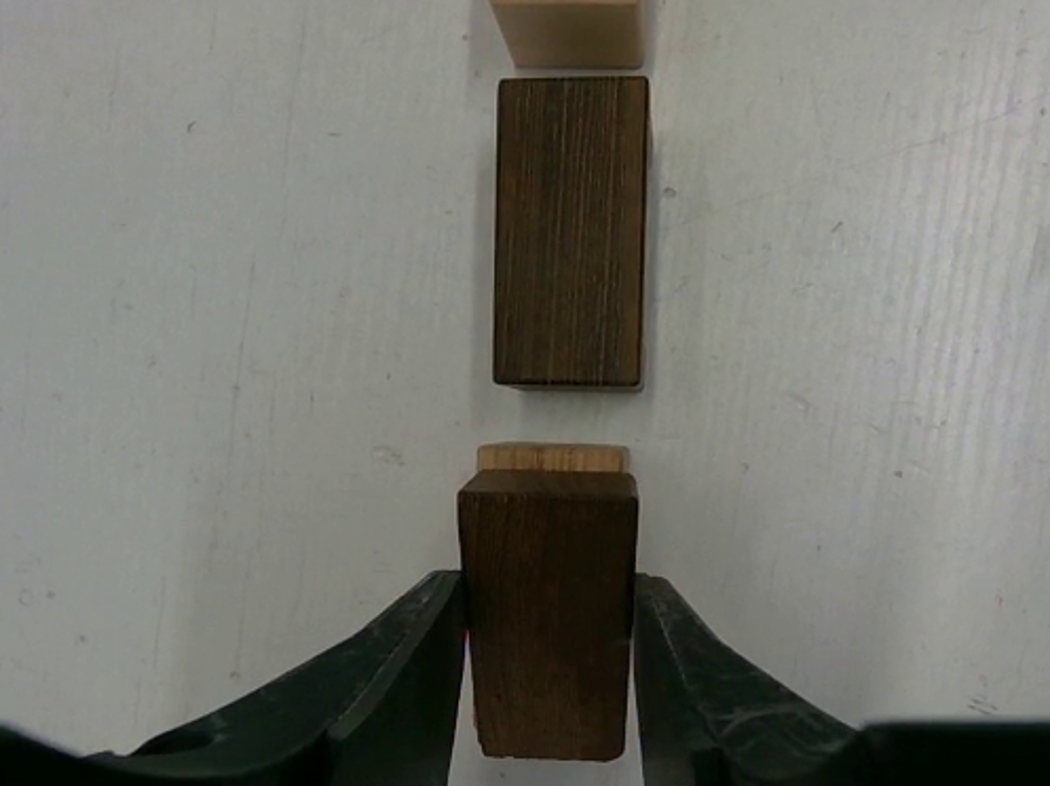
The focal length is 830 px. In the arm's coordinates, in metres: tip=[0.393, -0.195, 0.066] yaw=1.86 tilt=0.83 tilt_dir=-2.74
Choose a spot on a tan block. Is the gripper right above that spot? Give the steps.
Tan block: pixel (546, 459)
Going straight down, the gripper lands at: (548, 595)
Offset right in the picture ≈ -0.002 m
Offset up in the picture ≈ 0.024 m
Picture right, in the arm's axes = (cos(yaw), sin(yaw)) = (cos(1.86), sin(1.86)) = (-0.285, 0.958)
Picture up, in the arm's axes = (-sin(yaw), cos(yaw)) = (-0.958, -0.285)
Move = offset right · picture right + offset up · picture up = -0.002 · (-0.285, 0.958) + 0.024 · (-0.958, -0.285) = (-0.022, -0.009) m
Target = tip + move = (0.393, -0.195) + (-0.022, -0.009) = (0.371, -0.204) m
Length of the move = √((-0.022)² + (-0.009)²) = 0.024 m
Lined up (within 0.02 m)? 0.024 ≥ 0.02, so no
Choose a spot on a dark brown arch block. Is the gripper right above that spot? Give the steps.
Dark brown arch block: pixel (569, 229)
Going straight down, the gripper lands at: (548, 595)
Offset right in the picture ≈ 0.002 m
Offset up in the picture ≈ 0.068 m
Picture right, in the arm's axes = (cos(yaw), sin(yaw)) = (cos(1.86), sin(1.86)) = (-0.285, 0.958)
Picture up, in the arm's axes = (-sin(yaw), cos(yaw)) = (-0.958, -0.285)
Move = offset right · picture right + offset up · picture up = 0.002 · (-0.285, 0.958) + 0.068 · (-0.958, -0.285) = (-0.066, -0.017) m
Target = tip + move = (0.393, -0.195) + (-0.066, -0.017) = (0.327, -0.212) m
Length of the move = √((-0.066)² + (-0.017)²) = 0.068 m
Lined up (within 0.02 m)? 0.068 ≥ 0.02, so no
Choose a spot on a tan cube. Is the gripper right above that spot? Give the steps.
Tan cube: pixel (569, 20)
Going straight down, the gripper lands at: (548, 595)
Offset right in the picture ≈ 0.001 m
Offset up in the picture ≈ 0.111 m
Picture right, in the arm's axes = (cos(yaw), sin(yaw)) = (cos(1.86), sin(1.86)) = (-0.285, 0.958)
Picture up, in the arm's axes = (-sin(yaw), cos(yaw)) = (-0.958, -0.285)
Move = offset right · picture right + offset up · picture up = 0.001 · (-0.285, 0.958) + 0.111 · (-0.958, -0.285) = (-0.107, -0.031) m
Target = tip + move = (0.393, -0.195) + (-0.107, -0.031) = (0.286, -0.226) m
Length of the move = √((-0.107)² + (-0.031)²) = 0.111 m
Lined up (within 0.02 m)? 0.111 ≥ 0.02, so no
